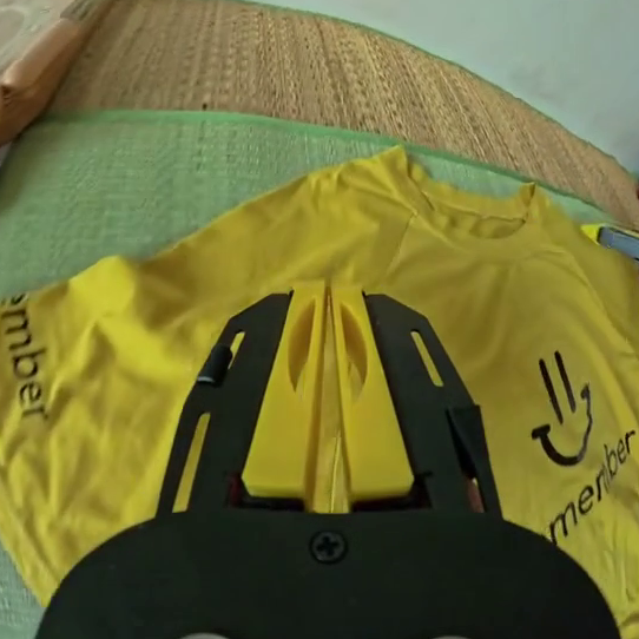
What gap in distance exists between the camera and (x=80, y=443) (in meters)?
0.118

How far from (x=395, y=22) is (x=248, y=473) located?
46.4 centimetres

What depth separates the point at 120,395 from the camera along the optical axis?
131 millimetres

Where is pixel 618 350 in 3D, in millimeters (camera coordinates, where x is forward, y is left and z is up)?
(267, -322, -40)

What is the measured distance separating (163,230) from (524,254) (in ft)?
0.915

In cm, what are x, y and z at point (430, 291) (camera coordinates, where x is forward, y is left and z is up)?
(20.0, -7.0, 1.7)

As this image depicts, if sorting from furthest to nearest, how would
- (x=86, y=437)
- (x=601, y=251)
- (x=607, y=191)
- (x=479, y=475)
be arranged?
(x=607, y=191)
(x=601, y=251)
(x=86, y=437)
(x=479, y=475)

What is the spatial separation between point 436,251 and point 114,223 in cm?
19.8

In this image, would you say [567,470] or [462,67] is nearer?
[567,470]

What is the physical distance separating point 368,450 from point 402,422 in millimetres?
11

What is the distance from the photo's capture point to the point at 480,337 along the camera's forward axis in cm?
20.5

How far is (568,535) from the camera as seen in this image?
184 millimetres

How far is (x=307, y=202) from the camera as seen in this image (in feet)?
0.631

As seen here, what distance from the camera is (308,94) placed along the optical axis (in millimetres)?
228

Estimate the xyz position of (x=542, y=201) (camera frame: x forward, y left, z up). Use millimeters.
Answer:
(298, -246, 127)

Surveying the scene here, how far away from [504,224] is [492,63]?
12.12 inches

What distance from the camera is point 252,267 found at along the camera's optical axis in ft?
0.555

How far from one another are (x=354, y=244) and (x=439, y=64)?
0.341 meters

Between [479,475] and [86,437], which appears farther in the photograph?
[86,437]

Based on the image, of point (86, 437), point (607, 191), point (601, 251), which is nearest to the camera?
point (86, 437)

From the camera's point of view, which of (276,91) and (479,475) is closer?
(479,475)

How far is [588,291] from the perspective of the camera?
277 millimetres

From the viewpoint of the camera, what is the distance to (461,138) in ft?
0.930
